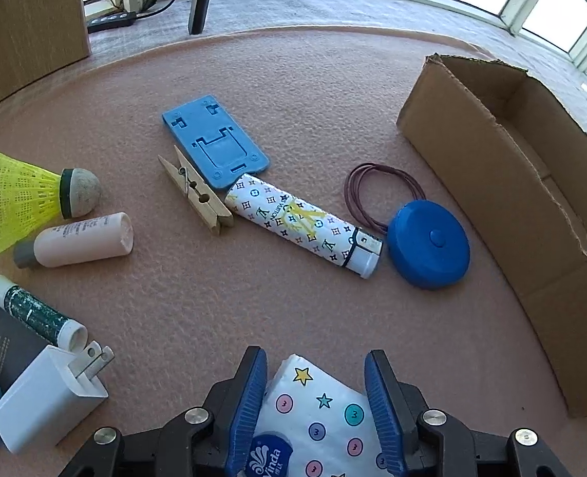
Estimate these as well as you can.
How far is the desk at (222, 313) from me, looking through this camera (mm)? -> 136 mm
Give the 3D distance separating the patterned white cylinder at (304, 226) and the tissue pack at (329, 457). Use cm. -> 10.2 cm
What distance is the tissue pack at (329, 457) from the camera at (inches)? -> 3.5 in
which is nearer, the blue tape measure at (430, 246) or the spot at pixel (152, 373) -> The spot at pixel (152, 373)
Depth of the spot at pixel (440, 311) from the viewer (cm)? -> 15.0 cm
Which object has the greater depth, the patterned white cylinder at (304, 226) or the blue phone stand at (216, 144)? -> The blue phone stand
